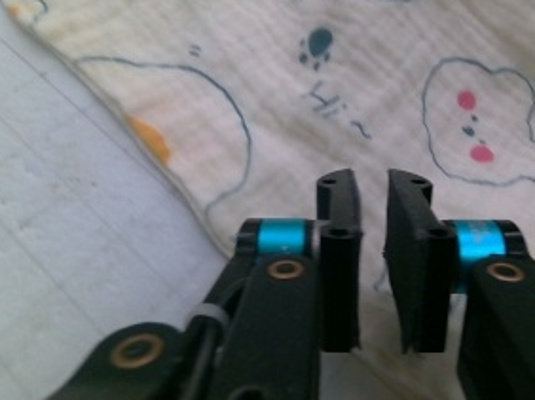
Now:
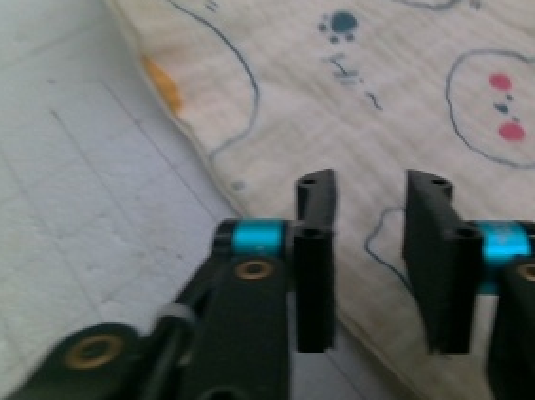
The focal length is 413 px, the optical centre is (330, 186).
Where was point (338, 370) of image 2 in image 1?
hidden
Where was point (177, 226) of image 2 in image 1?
[89, 160]
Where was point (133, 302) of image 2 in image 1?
[51, 226]
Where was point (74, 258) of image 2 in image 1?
out of view
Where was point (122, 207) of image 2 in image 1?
[33, 149]
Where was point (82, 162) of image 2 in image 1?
out of view
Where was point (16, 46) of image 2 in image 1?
out of view
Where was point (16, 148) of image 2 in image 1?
out of view
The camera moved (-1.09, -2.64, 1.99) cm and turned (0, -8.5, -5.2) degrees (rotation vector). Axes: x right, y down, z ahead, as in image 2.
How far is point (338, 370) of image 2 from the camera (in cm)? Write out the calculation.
In image 1: hidden, so can't triangulate
Depth ≈ 10.5 cm
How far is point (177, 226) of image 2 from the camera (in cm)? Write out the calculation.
In image 1: (89, 160)
Lens distortion: small
Without the rotation = (89, 160) rotated by (0, 8.5, 5.2) degrees = (168, 144)
Disparity in y = 144 − 226 = -82 px
Pixels from centre = 144 − 186 = -42 px
Depth = (focal length × move down − pixels from centre × move ahead) ÷ disparity = (413 × (-2.64) − (-42) × 1.99) ÷ (-82) = (-1090.32 − (-83.58)) ÷ (-82) = -1006.74 ÷ (-82) = 12.3 cm
